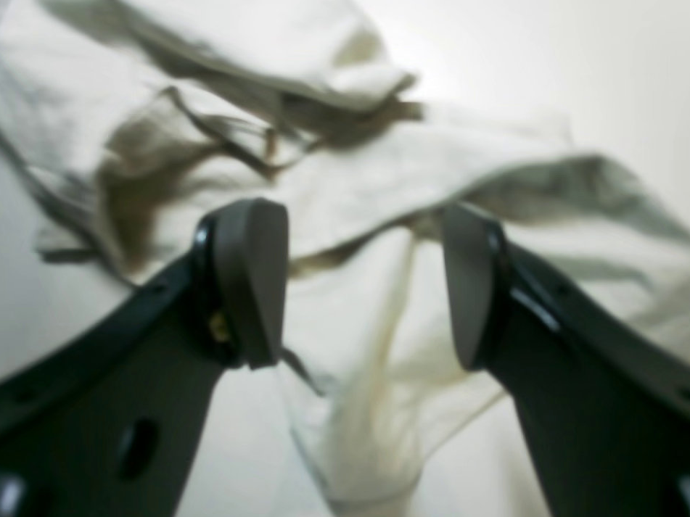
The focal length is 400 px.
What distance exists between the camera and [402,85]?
0.664 ft

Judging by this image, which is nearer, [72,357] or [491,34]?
[72,357]

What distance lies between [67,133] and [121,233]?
0.06 meters

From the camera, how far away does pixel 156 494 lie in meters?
0.07

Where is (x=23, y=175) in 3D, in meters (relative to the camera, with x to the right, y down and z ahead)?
(-0.230, -0.059, 0.295)

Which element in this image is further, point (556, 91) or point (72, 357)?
point (556, 91)

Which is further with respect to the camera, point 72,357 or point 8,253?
point 8,253

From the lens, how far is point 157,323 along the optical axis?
2.84 inches

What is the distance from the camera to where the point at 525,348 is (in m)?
0.08

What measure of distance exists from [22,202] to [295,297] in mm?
220

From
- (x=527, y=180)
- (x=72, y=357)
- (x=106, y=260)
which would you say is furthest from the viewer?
(x=106, y=260)

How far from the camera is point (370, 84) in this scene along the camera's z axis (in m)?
0.19

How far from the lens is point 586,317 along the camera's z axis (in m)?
0.07

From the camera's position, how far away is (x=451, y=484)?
0.596ft

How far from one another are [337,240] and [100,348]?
157 mm

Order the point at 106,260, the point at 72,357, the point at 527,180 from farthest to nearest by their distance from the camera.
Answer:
the point at 106,260, the point at 527,180, the point at 72,357

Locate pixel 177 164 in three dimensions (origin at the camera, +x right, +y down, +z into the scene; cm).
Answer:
(-9.7, -5.5, 23.7)

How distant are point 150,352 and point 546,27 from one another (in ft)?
0.89

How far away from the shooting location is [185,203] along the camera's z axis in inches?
9.55

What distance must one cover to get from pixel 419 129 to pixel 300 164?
70 mm

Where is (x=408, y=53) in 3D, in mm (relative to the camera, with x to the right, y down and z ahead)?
(40, -129, 248)

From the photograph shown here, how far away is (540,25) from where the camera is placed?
23.1cm

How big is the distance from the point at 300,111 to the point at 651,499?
8.53 inches
